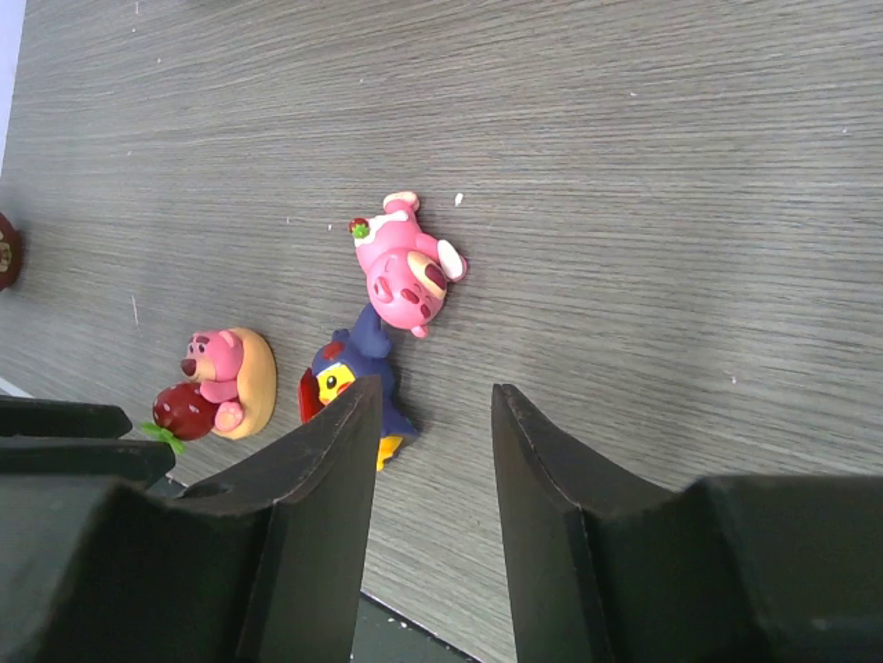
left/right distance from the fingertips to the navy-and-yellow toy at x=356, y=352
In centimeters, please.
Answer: 3.5 centimeters left
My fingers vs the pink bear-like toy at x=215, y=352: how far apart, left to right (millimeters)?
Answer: 118 millimeters left
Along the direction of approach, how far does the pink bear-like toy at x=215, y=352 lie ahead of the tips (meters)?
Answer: 0.091 meters
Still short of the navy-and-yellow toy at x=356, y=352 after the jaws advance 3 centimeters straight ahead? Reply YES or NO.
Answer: YES
